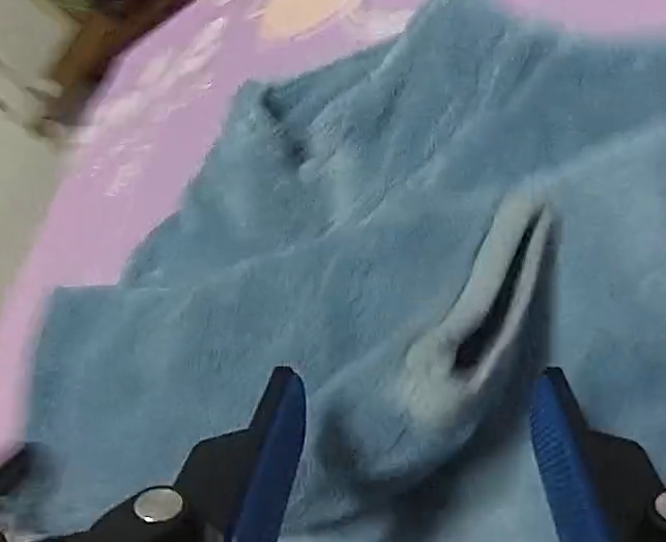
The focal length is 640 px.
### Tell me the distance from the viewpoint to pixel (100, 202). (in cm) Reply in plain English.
From where the picture was taken, pixel (100, 202) is about 52.0 centimeters away.

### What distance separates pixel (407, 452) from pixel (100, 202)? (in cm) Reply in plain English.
Taking depth into account, pixel (407, 452) and pixel (100, 202) are 43.7 centimeters apart.

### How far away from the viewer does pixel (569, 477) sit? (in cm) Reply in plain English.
The distance between the lens and pixel (569, 477) is 8.9 centimeters.

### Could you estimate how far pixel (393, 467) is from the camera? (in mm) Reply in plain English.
The estimated depth of pixel (393, 467) from the camera is 157 millimeters.

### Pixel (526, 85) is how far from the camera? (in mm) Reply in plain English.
Seen from the camera, pixel (526, 85) lies at a depth of 210 millimeters.

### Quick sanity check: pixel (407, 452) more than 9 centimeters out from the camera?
yes

